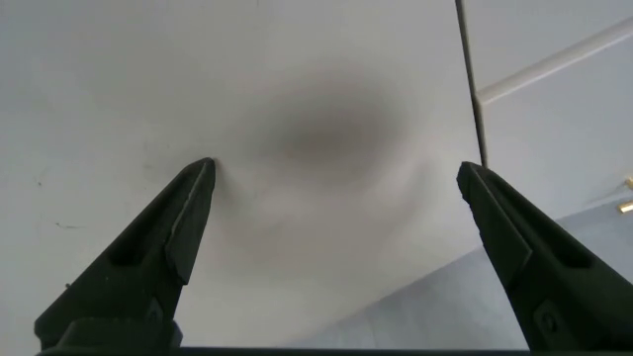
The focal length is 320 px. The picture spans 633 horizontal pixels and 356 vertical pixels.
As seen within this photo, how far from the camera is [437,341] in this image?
60.6cm

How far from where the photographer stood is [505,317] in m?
0.563
